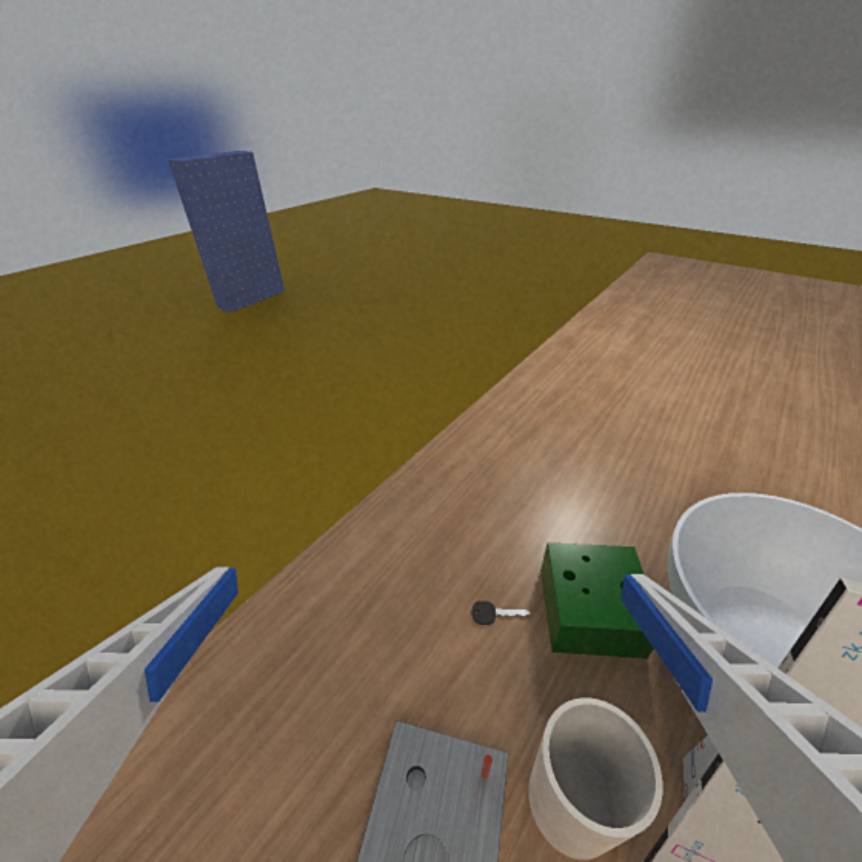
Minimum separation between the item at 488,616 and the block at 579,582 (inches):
0.6
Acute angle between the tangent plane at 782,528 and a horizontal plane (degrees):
69
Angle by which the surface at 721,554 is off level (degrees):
44
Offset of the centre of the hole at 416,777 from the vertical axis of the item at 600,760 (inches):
4.1
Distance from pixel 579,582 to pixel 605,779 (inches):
5.2
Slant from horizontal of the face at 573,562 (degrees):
1
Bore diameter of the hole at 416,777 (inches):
0.5
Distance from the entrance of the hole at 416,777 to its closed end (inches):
0.4
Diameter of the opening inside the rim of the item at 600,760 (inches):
2.2
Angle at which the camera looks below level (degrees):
39
